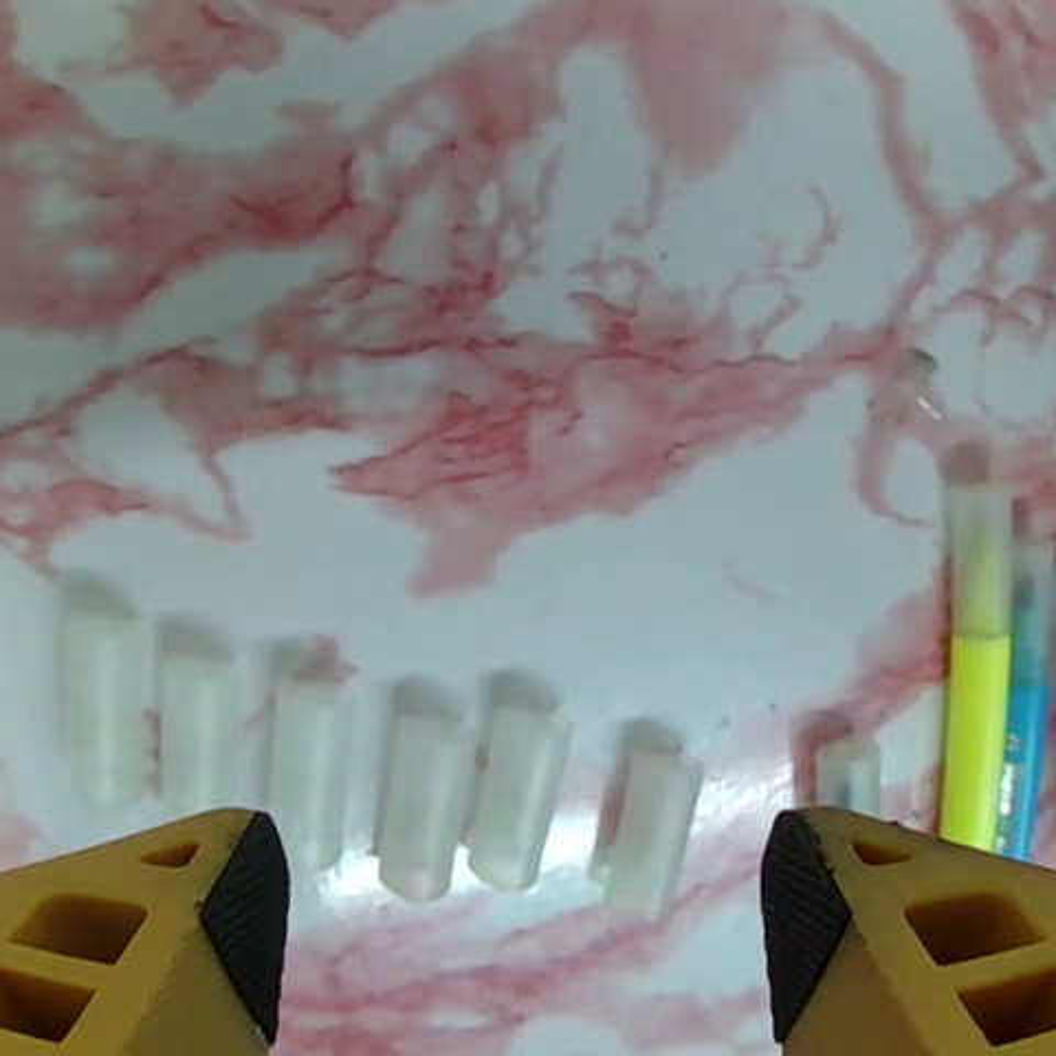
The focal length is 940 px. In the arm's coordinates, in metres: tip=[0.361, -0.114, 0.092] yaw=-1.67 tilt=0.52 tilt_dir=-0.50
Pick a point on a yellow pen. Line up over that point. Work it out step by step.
Yellow pen: at (975, 509)
Spot straight below the gripper: (437, 647)
Offset right in the image: about 0.122 m
Offset up in the image: about 0.022 m
Image right, in the arm's axes = (cos(yaw), sin(yaw)) = (cos(-1.67), sin(-1.67)) = (-0.099, -0.995)
Image up, in the arm's axes = (-sin(yaw), cos(yaw)) = (0.995, -0.099)
Move = offset right * image right + offset up * image up = 0.122 * (-0.099, -0.995) + 0.022 * (0.995, -0.099) = (0.010, -0.124) m
Target = tip + move = (0.361, -0.114) + (0.010, -0.124) = (0.371, -0.238) m
Length of the move = sqrt(0.010^2 + (-0.124)^2) = 0.124 m
Lined up before moving (within 0.02 m)? 0.124 >= 0.02, so no
